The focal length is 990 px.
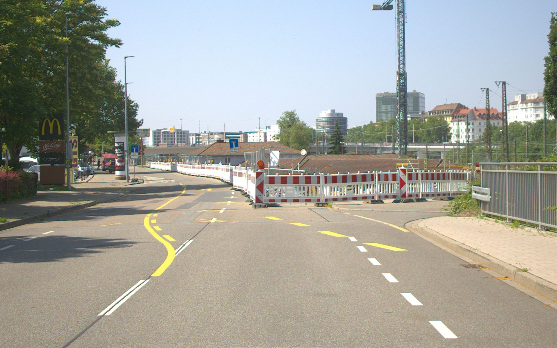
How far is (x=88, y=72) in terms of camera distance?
5930 cm

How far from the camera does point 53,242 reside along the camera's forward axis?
19.3 metres

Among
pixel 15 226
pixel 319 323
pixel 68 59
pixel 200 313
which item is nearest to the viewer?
pixel 319 323

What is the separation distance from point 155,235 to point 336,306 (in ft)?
34.7

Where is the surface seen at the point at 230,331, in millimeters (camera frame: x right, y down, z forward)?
(-417, 1438, 8952)

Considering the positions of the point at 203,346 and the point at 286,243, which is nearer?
the point at 203,346

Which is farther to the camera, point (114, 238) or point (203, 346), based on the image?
point (114, 238)

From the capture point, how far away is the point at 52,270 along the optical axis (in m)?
14.5

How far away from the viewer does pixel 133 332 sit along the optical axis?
29.5ft

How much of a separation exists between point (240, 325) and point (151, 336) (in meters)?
0.97

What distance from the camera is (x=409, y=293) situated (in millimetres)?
11558

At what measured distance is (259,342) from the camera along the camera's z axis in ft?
27.8

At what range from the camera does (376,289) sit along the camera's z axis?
11.9 m

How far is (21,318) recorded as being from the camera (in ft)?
32.4

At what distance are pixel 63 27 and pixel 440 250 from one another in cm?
4546

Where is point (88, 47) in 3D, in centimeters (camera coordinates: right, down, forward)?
(-1126, -733, 5948)

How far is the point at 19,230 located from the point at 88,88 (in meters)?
37.8

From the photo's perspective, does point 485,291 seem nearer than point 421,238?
Yes

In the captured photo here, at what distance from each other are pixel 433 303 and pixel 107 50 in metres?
51.1

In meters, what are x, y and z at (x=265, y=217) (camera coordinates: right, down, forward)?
(-0.29, 1.25, 26.43)

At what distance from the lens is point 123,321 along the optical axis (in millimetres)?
9399

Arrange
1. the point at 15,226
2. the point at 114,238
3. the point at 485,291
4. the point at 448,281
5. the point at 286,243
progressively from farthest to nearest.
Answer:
the point at 15,226
the point at 114,238
the point at 286,243
the point at 448,281
the point at 485,291

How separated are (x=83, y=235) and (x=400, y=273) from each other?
9731mm
